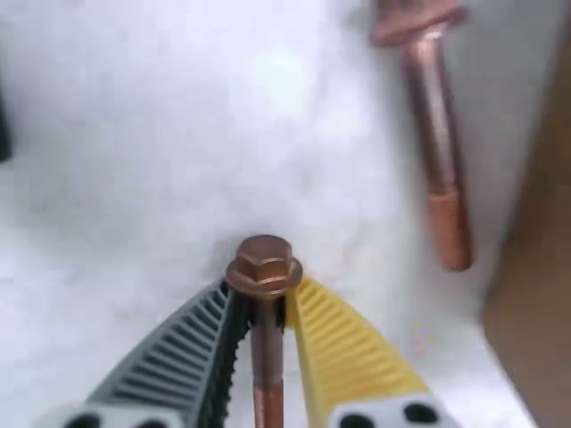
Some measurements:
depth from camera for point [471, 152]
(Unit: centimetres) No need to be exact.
12 cm.

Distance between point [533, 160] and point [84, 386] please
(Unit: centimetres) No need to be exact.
18 cm.

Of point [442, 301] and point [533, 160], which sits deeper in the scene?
Point [442, 301].

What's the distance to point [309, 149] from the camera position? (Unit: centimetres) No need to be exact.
12 cm.

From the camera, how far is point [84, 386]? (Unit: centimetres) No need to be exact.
16 cm.

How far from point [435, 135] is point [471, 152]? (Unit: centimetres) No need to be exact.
2 cm.

